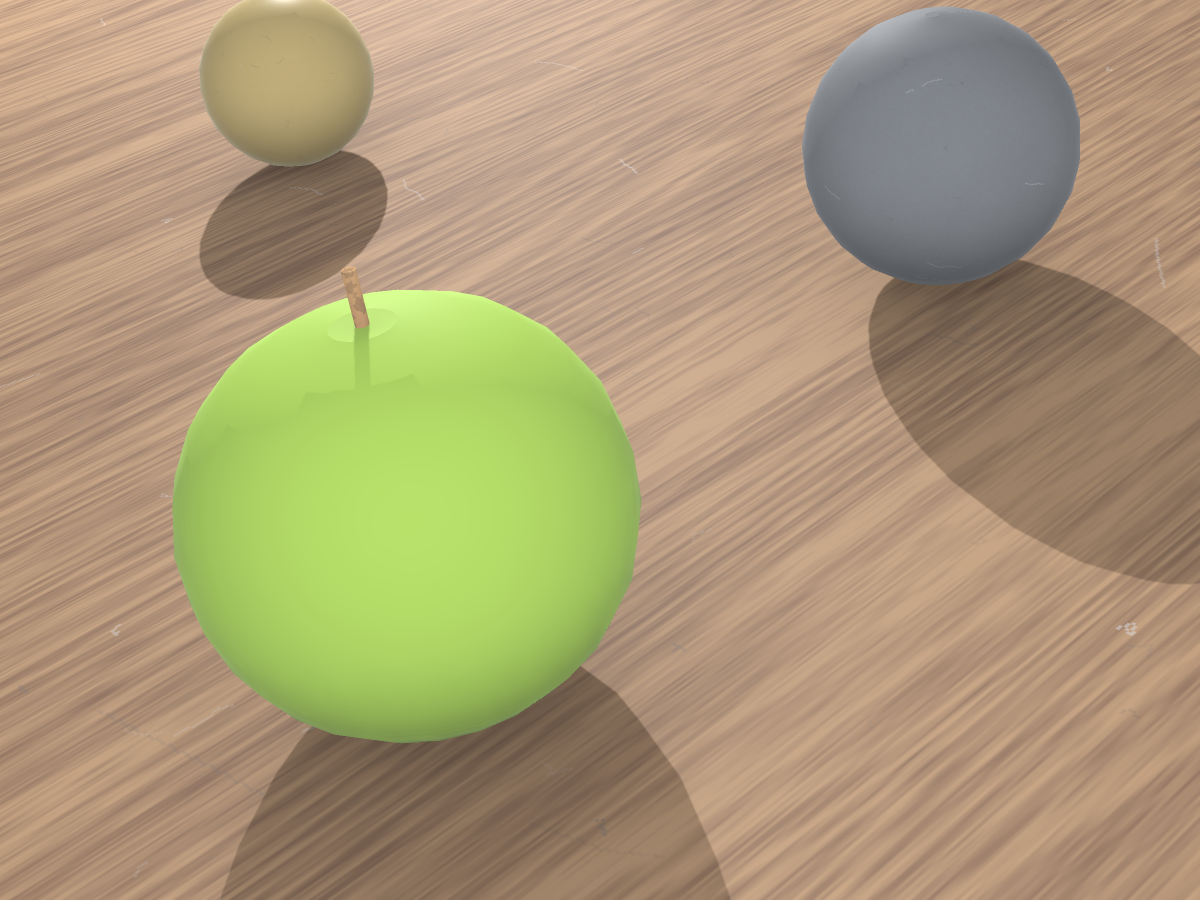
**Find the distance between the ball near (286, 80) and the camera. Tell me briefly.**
0.534 metres, roughly.

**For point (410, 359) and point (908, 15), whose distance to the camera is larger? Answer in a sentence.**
That would be point (908, 15).

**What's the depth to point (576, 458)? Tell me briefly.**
0.277 metres or so.

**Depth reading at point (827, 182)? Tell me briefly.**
0.405 metres from the camera.

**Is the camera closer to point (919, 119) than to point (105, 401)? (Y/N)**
Y.

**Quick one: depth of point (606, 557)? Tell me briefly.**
0.283 metres, roughly.

